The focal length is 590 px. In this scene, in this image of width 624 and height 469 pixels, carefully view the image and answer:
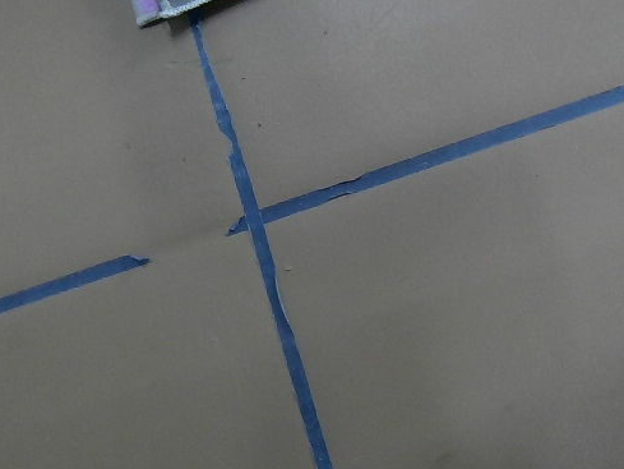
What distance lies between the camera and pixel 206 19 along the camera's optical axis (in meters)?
0.393

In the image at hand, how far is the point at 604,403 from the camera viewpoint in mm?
332

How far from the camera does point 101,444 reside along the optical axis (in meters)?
0.386

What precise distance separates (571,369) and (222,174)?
0.242m

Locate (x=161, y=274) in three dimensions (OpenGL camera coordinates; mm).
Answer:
(-97, -25, -386)

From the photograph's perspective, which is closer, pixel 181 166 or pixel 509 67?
pixel 509 67

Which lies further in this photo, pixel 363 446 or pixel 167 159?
pixel 167 159

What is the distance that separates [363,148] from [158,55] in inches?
6.02

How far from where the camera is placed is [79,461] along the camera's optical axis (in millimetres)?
388

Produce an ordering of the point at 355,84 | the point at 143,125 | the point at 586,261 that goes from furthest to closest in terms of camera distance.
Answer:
the point at 143,125 > the point at 355,84 > the point at 586,261

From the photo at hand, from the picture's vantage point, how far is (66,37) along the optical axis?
41.1 cm

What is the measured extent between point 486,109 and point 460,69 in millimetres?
30

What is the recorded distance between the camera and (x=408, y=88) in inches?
14.36

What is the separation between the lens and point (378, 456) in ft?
1.159

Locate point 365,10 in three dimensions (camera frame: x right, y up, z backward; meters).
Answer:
(0.034, 0.144, -0.373)

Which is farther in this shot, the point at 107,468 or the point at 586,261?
the point at 107,468

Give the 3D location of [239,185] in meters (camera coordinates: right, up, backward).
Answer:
(-0.047, 0.031, -0.381)

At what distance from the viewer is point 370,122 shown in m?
0.368

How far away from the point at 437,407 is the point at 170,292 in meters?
0.180

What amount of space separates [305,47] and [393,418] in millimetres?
237

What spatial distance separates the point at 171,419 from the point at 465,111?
0.868ft

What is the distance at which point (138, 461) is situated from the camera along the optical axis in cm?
38.0

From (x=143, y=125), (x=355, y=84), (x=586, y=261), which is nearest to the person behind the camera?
(x=586, y=261)
